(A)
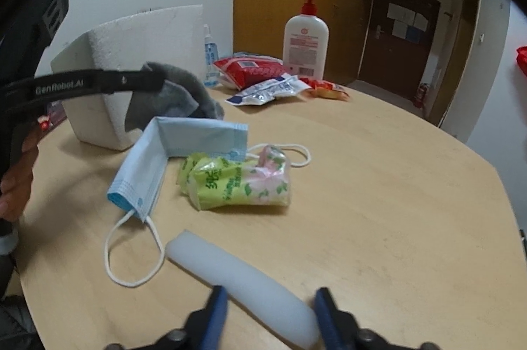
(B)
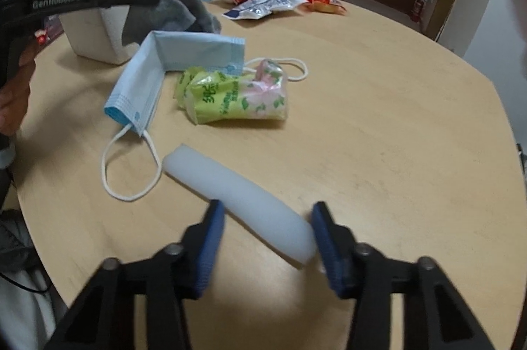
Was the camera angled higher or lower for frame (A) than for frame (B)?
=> Higher
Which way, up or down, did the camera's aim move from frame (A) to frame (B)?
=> Down
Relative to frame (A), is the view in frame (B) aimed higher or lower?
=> Lower
